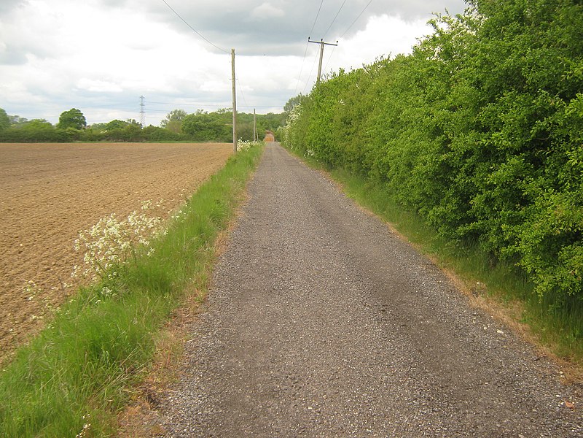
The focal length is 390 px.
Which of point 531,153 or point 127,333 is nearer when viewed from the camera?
point 127,333

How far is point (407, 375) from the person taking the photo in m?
3.51

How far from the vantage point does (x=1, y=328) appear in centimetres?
550

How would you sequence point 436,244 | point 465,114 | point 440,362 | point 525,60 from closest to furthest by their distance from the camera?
point 440,362, point 525,60, point 465,114, point 436,244

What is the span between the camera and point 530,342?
4.12 m

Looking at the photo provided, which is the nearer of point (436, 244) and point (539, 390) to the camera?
point (539, 390)

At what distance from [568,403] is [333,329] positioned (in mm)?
2158

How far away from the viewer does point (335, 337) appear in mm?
4160

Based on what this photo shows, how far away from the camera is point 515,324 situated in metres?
4.47

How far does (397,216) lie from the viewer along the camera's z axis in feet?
31.4

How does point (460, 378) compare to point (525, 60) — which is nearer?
point (460, 378)

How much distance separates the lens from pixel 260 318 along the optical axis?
4.59 metres

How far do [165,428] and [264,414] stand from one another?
29.3 inches

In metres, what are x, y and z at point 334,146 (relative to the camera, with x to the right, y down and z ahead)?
(2.11, -3.59, 19.11)

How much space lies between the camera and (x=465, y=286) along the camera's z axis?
18.4 feet

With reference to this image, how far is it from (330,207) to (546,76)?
292 inches

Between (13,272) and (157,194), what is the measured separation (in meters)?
9.56

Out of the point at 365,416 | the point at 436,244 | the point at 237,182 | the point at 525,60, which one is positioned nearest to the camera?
the point at 365,416

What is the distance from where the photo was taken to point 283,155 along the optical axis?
44.1 meters

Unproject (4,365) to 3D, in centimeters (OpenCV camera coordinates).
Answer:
(-321, 163, 431)

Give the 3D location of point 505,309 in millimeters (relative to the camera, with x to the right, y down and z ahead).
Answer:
(2655, 1126, 4797)

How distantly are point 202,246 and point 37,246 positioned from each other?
17.2 feet

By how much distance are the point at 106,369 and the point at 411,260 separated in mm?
5124
